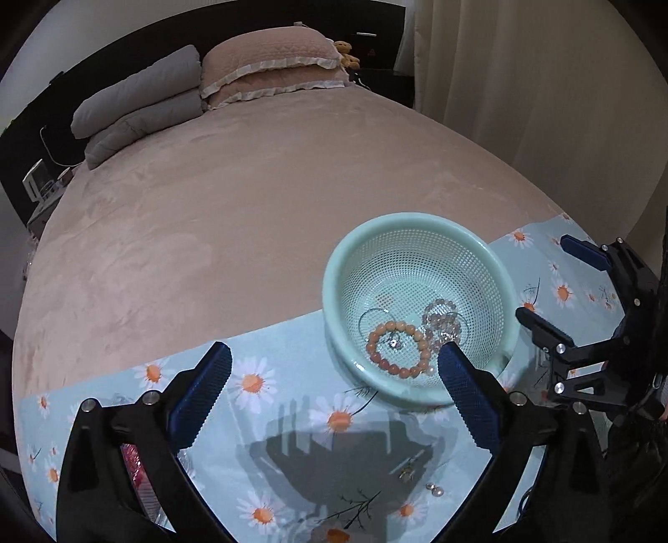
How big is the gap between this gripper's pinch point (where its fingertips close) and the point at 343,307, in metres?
0.132

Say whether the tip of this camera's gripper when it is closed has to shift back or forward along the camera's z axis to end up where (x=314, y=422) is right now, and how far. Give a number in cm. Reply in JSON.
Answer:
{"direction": "forward", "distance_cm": 9.5}

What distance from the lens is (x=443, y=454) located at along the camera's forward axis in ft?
0.665

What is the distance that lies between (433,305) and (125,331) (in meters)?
0.423

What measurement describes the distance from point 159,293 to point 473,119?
1.515 metres

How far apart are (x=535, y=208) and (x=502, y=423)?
628mm

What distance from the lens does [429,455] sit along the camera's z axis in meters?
0.204

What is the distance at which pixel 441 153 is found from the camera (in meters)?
0.567

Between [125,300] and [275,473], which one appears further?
[125,300]

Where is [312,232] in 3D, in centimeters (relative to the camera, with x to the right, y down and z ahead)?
(-3.0, -5.9, 37.8)

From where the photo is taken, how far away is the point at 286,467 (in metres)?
0.194

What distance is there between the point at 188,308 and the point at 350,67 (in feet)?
4.927

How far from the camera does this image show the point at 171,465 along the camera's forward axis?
0.132ft

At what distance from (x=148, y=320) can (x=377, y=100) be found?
105.3 cm

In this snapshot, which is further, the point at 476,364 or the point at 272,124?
the point at 272,124

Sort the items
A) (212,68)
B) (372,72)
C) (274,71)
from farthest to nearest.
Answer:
(372,72) → (274,71) → (212,68)

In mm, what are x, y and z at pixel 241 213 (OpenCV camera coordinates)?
(-153, -98, 406)

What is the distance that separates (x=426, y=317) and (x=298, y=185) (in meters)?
0.322

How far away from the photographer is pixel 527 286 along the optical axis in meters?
0.318

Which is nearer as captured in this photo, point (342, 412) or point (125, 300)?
point (342, 412)

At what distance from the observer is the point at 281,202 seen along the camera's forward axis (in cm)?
42.4

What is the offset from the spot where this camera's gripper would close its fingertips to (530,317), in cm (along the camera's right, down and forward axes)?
(14.3, -0.2, 1.4)

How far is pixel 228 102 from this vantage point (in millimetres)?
896

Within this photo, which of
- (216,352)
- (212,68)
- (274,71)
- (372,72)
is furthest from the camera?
(372,72)

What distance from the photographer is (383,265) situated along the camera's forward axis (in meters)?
0.328

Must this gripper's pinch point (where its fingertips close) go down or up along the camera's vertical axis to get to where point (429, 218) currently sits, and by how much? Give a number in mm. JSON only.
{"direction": "up", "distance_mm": 98}

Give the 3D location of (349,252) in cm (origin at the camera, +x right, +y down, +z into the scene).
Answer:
(1.6, -2.0, 26.2)
